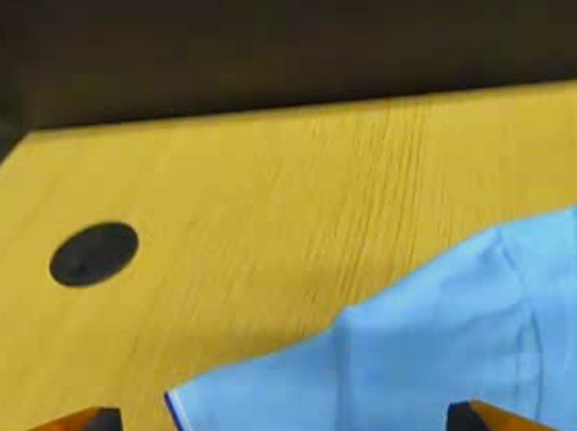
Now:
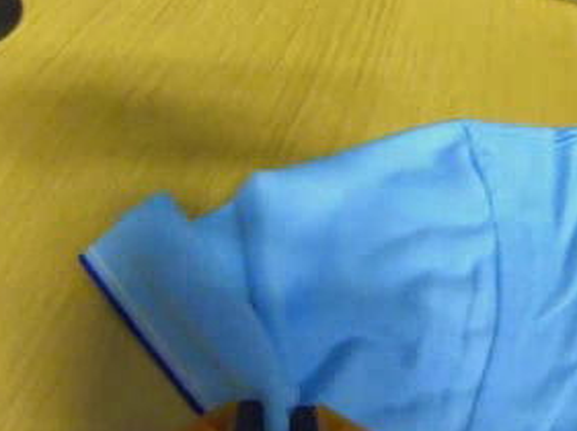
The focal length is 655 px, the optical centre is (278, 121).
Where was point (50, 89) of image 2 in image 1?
[175, 292]
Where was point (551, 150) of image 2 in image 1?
[571, 225]
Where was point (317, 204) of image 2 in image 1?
[389, 317]
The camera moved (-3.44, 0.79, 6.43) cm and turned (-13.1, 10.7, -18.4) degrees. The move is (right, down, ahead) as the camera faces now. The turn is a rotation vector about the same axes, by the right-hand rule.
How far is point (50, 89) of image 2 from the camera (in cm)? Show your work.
In image 1: (175, 292)
Lens distortion: too large to triangulate
Depth ≈ 21.5 cm
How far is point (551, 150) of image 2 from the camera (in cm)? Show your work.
In image 1: (571, 225)
Lens distortion: too large to triangulate
Depth ≈ 20.6 cm
